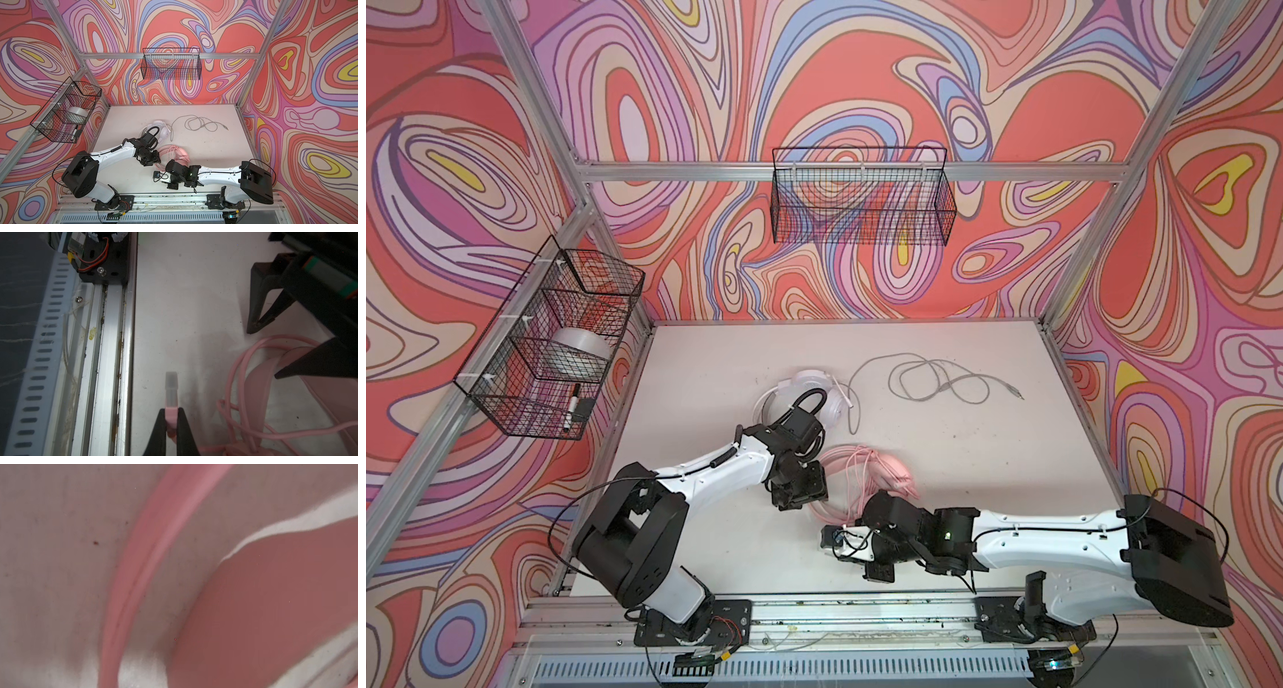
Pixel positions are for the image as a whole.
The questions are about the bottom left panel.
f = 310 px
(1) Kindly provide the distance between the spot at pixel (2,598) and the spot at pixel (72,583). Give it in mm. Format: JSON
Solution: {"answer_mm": 19}
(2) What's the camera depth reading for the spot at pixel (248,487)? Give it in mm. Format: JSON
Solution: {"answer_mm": 96}
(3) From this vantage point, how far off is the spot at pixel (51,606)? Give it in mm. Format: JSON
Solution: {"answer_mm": 87}
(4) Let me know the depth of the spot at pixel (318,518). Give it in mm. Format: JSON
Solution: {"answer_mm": 110}
